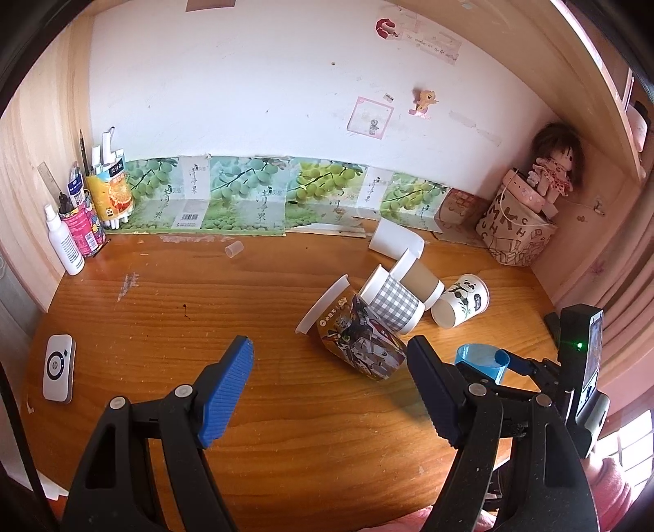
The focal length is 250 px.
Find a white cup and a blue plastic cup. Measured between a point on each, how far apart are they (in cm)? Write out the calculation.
White cup: at (391, 239), depth ≈ 40.8 cm
Blue plastic cup: at (487, 359), depth ≈ 22.3 cm
Difference in the image plane ≈ 16.5 cm
Depth difference = 40.8 - 22.3 = 18.5 cm
Total distance = sqrt(difference in the image plane^2 + depth difference^2) = sqrt(16.5^2 + 18.5^2) = 24.8 cm
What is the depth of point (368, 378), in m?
0.286
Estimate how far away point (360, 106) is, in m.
0.364
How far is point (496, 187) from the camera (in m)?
0.526
